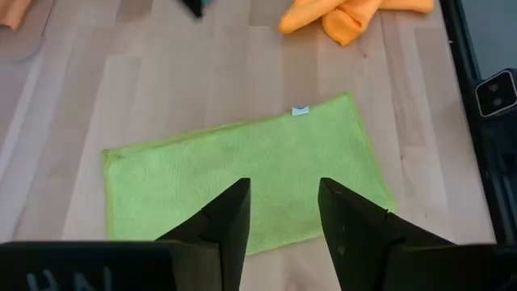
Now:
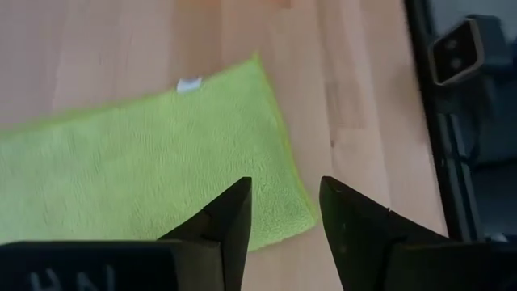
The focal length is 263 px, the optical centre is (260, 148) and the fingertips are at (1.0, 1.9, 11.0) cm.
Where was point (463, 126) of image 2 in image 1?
[504, 148]
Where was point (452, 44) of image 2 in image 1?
[494, 87]
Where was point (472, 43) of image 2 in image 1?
[512, 88]
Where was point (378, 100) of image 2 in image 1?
[435, 126]
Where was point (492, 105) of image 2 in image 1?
out of view
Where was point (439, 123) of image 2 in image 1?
[483, 144]
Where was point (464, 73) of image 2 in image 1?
[504, 109]
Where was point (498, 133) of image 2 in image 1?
out of view
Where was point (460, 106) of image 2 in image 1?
[502, 132]
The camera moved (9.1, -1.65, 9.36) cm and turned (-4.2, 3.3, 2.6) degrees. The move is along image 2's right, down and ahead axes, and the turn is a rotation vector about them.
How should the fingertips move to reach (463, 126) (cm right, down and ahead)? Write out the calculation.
Match in image 1: (504, 148)
Lens distortion: small, but the parallax is too slight for a reliable depth
Depth by eye ~ 23.6 cm
Right of the camera ~ 18.5 cm
Down from the camera ~ -2.0 cm
Offset = (right, down, depth) - fingertips = (18.5, -2.0, 23.6) - (1.0, 1.9, 11.0) = (17.5, -3.9, 12.6) cm
Between the fingers? no
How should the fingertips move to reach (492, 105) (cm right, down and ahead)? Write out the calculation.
Match in image 1: out of view, so can't triangulate
Depth by eye ~ 20.6 cm
Right of the camera ~ 18.4 cm
Down from the camera ~ -3.4 cm
Offset = (right, down, depth) - fingertips = (18.4, -3.4, 20.6) - (1.0, 1.9, 11.0) = (17.4, -5.3, 9.6) cm
Between the fingers? no
